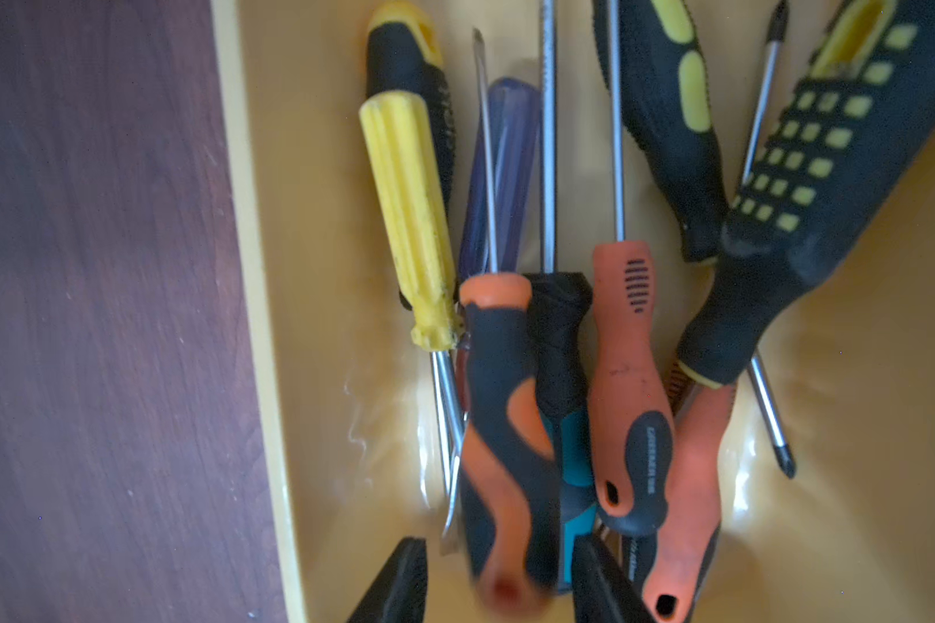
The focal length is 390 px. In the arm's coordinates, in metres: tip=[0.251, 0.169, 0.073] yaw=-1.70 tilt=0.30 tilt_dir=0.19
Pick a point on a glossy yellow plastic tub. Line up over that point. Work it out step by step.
Glossy yellow plastic tub: pixel (911, 358)
Where the gripper would land: (508, 533)
Offset right in the image: about 0.099 m
Offset up in the image: about 0.046 m
Image right, in the arm's axes = (cos(yaw), sin(yaw)) = (cos(-1.70), sin(-1.70)) = (-0.129, -0.992)
Image up, in the arm's axes = (-sin(yaw), cos(yaw)) = (0.992, -0.129)
Move = offset right * image right + offset up * image up = 0.099 * (-0.129, -0.992) + 0.046 * (0.992, -0.129) = (0.033, -0.104) m
Target = tip + move = (0.251, 0.169) + (0.033, -0.104) = (0.284, 0.065) m
Distance to move = sqrt(0.033^2 + (-0.104)^2) = 0.109 m
Lined up to begin with (within 0.02 m)? 0.109 >= 0.02, so no
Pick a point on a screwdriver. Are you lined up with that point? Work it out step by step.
Screwdriver: pixel (507, 464)
Where the gripper would land: (508, 533)
Offset right in the image: about 0.000 m
Offset up in the image: about 0.017 m
Image right, in the arm's axes = (cos(yaw), sin(yaw)) = (cos(-1.70), sin(-1.70)) = (-0.129, -0.992)
Image up, in the arm's axes = (-sin(yaw), cos(yaw)) = (0.992, -0.129)
Move = offset right * image right + offset up * image up = 0.000 * (-0.129, -0.992) + 0.017 * (0.992, -0.129) = (0.017, -0.002) m
Target = tip + move = (0.251, 0.169) + (0.017, -0.002) = (0.268, 0.167) m
Distance to move = sqrt(0.017^2 + (-0.002)^2) = 0.017 m
Lined up (within 0.02 m)? 0.017 < 0.02, so yes
